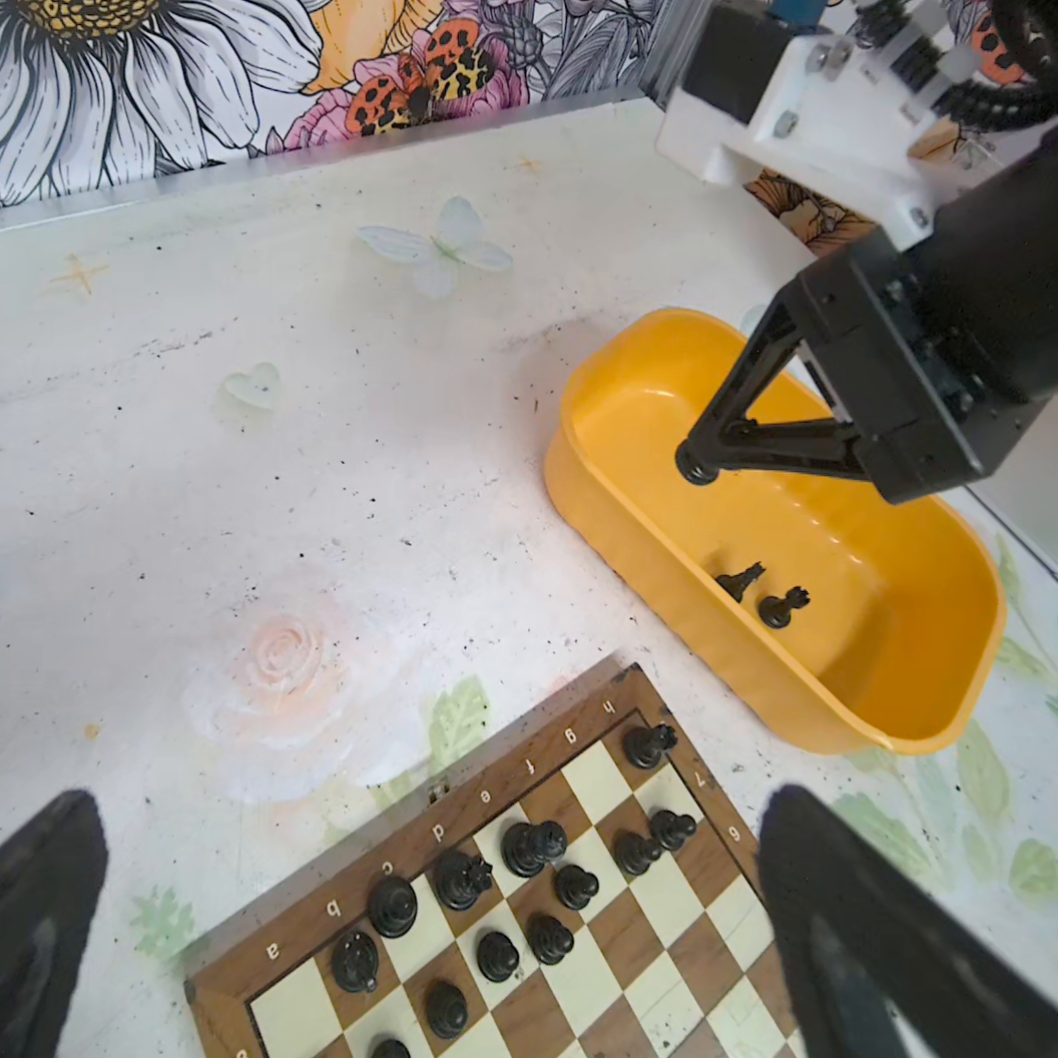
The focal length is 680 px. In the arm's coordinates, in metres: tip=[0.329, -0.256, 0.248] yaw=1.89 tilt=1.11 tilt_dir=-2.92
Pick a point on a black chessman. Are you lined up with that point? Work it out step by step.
Black chessman: pixel (536, 842)
Going straight down, the gripper lands at: (324, 929)
Gap right in the picture ≈ 0.086 m
Gap up in the picture ≈ 0.028 m
Picture right, in the arm's axes = (cos(yaw), sin(yaw)) = (cos(1.89), sin(1.89)) = (-0.314, 0.949)
Picture up, in the arm's axes = (-sin(yaw), cos(yaw)) = (-0.949, -0.314)
Move = gap right × picture right + gap up × picture up = 0.086 × (-0.314, 0.949) + 0.028 × (-0.949, -0.314) = (-0.054, 0.073) m
New position = tip + move = (0.329, -0.256) + (-0.054, 0.073) = (0.275, -0.183) m
Length of the move = √((-0.054)² + 0.073²) = 0.091 m
Lined up (within 0.02 m)? 0.091 ≥ 0.02, so no
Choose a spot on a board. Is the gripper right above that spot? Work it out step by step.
Board: pixel (670, 988)
Going straight down, the gripper lands at: (324, 929)
Gap right in the picture ≈ 0.144 m
Gap up in the picture ≈ -0.019 m
Picture right, in the arm's axes = (cos(yaw), sin(yaw)) = (cos(1.89), sin(1.89)) = (-0.314, 0.949)
Picture up, in the arm's axes = (-sin(yaw), cos(yaw)) = (-0.949, -0.314)
Move = gap right × picture right + gap up × picture up = 0.144 × (-0.314, 0.949) + (-0.019) × (-0.949, -0.314) = (-0.027, 0.143) m
New position = tip + move = (0.329, -0.256) + (-0.027, 0.143) = (0.302, -0.113) m
Length of the move = √((-0.027)² + 0.143²) = 0.146 m
Lined up (within 0.02 m)? 0.146 ≥ 0.02, so no
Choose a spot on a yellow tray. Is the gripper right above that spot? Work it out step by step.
Yellow tray: pixel (877, 662)
Going straight down, the gripper lands at: (324, 929)
Gap right in the picture ≈ 0.310 m
Gap up in the picture ≈ 0.120 m
Picture right, in the arm's axes = (cos(yaw), sin(yaw)) = (cos(1.89), sin(1.89)) = (-0.314, 0.949)
Picture up, in the arm's axes = (-sin(yaw), cos(yaw)) = (-0.949, -0.314)
Move = gap right × picture right + gap up × picture up = 0.310 × (-0.314, 0.949) + 0.120 × (-0.949, -0.314) = (-0.211, 0.257) m
New position = tip + move = (0.329, -0.256) + (-0.211, 0.257) = (0.118, 0.001) m
Length of the move = √((-0.211)² + 0.257²) = 0.333 m
Lined up (within 0.02 m)? 0.333 ≥ 0.02, so no
